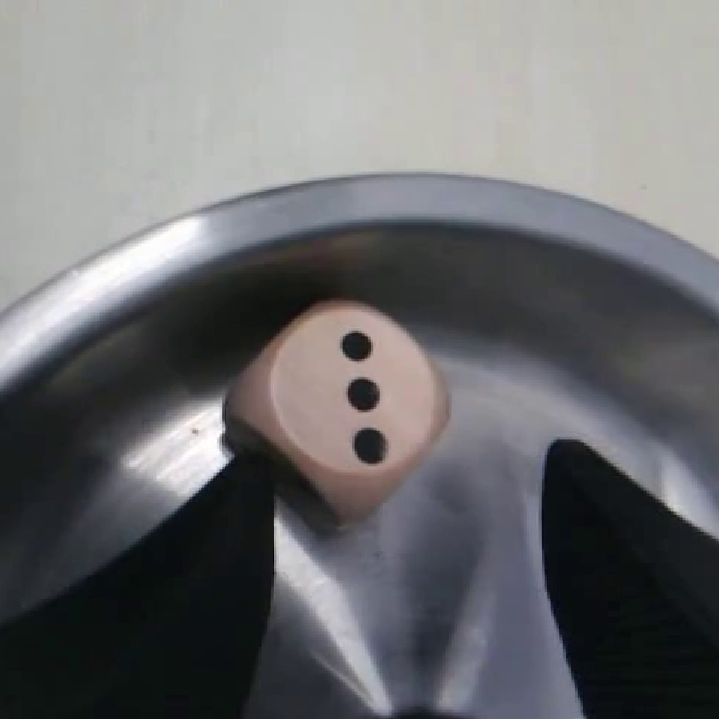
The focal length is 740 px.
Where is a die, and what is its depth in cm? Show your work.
Position in the image: (336, 406)
Edge pixels: (265, 348), (414, 467)
Apparent span = √((414 − 265)² + (467 − 348)²) = 191 px
True span ≈ 3.0 cm
Distance = focal length × true span / apparent span = 740 × 3.0 / 191 = 11.6 cm
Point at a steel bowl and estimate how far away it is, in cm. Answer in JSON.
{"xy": [502, 238], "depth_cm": 11.9}
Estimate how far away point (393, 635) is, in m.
0.138
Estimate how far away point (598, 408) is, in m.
0.152
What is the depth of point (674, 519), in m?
0.090
